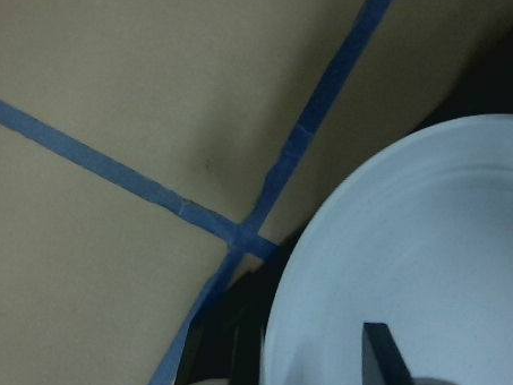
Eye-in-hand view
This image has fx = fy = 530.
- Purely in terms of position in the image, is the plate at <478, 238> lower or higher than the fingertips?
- Higher
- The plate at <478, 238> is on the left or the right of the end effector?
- Right
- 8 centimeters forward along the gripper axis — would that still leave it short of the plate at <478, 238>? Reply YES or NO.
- NO
